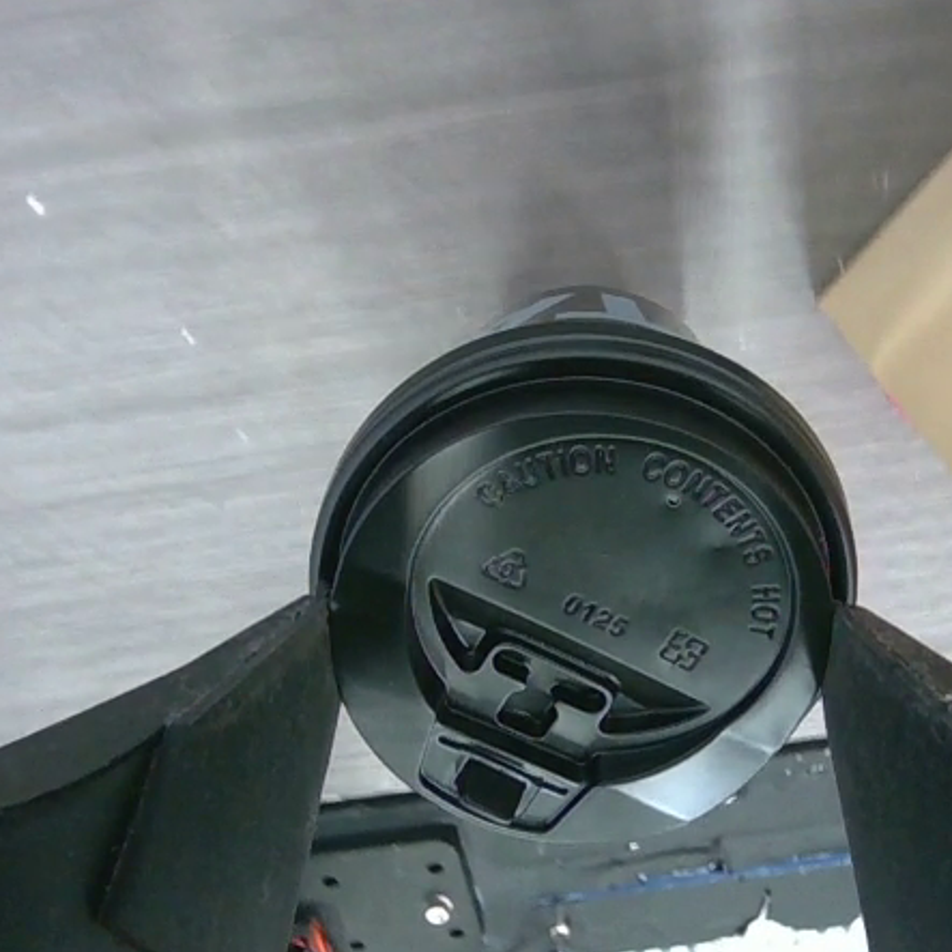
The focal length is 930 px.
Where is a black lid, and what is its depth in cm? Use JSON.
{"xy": [583, 542], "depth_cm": 13.1}
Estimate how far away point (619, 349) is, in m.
0.128
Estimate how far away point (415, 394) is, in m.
0.131
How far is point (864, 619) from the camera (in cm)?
13.1
